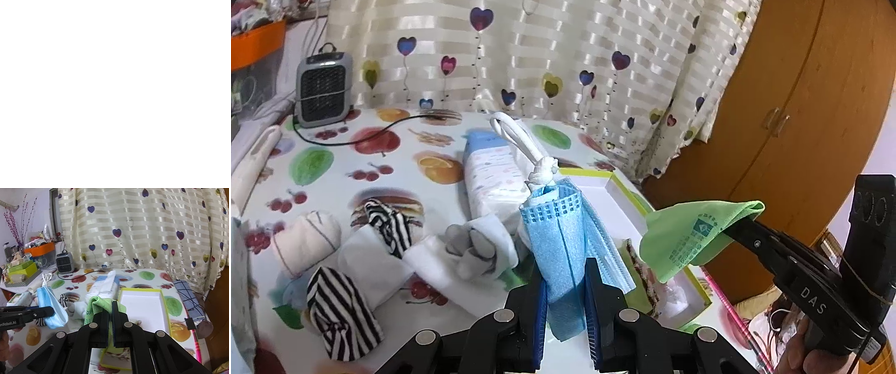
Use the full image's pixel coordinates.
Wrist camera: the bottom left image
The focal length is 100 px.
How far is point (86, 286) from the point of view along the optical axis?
479 millimetres

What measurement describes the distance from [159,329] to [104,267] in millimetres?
574

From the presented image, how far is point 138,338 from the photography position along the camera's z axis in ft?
0.207

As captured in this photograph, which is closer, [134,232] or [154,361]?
[154,361]

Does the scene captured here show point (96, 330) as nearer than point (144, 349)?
No

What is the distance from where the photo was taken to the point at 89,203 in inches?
21.00

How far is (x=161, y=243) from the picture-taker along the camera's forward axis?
601mm

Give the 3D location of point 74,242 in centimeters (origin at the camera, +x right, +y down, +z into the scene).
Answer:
(-28.6, -27.8, 66.8)

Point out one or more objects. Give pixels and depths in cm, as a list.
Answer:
- box [143,305]: 34.5 cm
- cloth [98,305]: 10.5 cm

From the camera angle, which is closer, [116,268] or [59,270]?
[59,270]

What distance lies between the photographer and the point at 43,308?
0.142 meters

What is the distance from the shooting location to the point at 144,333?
7.3 centimetres

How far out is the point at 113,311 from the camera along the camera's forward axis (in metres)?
0.098

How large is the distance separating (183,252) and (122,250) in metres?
0.465

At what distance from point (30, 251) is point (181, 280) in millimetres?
1259

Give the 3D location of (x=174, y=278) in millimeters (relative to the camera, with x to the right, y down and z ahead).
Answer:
(474, -21, 728)

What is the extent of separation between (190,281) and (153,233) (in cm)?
50.8

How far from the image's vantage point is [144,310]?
323 millimetres
